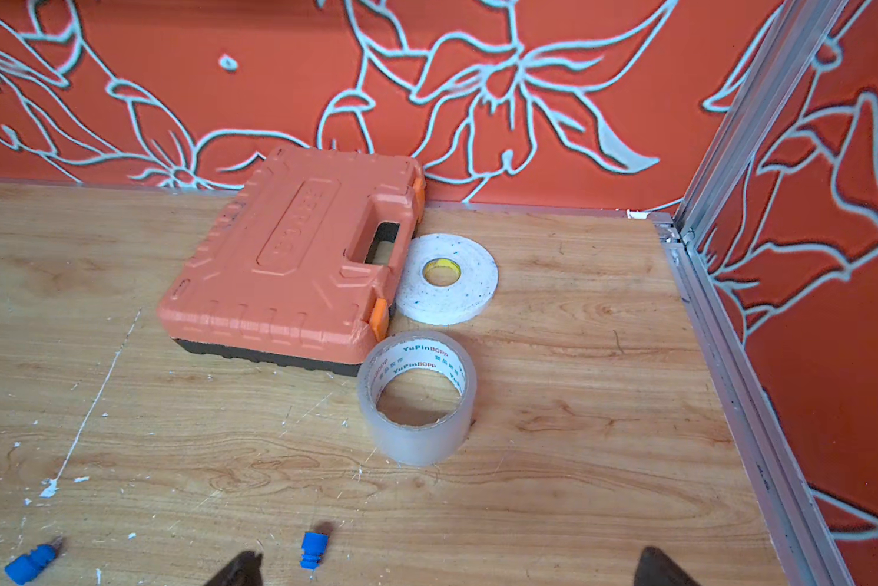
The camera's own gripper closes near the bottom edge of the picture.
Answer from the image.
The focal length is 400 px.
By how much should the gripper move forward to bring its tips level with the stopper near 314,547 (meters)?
Still 0.122 m.
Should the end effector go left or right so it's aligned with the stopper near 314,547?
Hmm, left.
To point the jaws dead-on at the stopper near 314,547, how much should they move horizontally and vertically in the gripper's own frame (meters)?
The gripper should go 0.095 m to the left and 0.150 m down.
